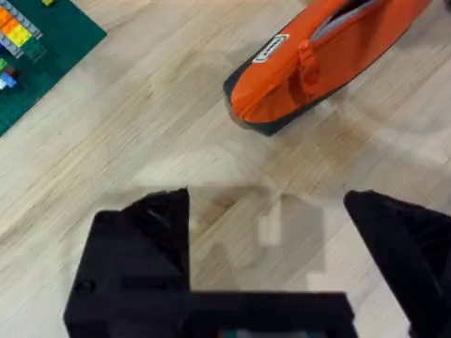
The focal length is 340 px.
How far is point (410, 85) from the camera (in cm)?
37.4
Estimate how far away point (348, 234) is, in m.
0.349
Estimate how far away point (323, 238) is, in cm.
34.9
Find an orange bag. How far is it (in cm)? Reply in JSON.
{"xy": [341, 33], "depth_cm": 27.7}
